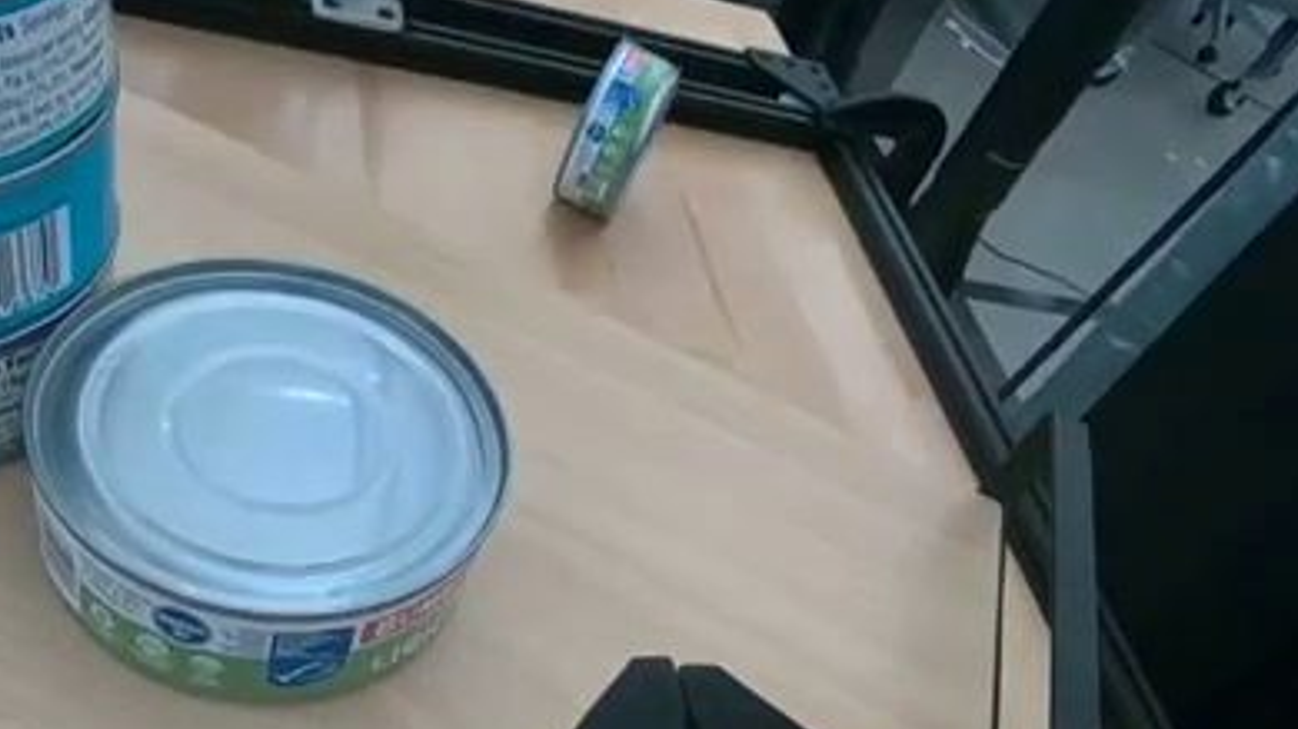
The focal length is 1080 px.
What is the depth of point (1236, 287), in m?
1.278
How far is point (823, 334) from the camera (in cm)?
58.4
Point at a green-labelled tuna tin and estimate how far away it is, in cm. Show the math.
Position in the image: (264, 427)
Endpoints: (34, 482), (504, 482)
Size in pixels = 504 - 34 = 470 px
Physical size ~ 7.9 cm
Distance from the camera = focal length * physical size / size in pixels = 1080 * 7.9 / 470 = 18.2 cm
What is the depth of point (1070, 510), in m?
0.253
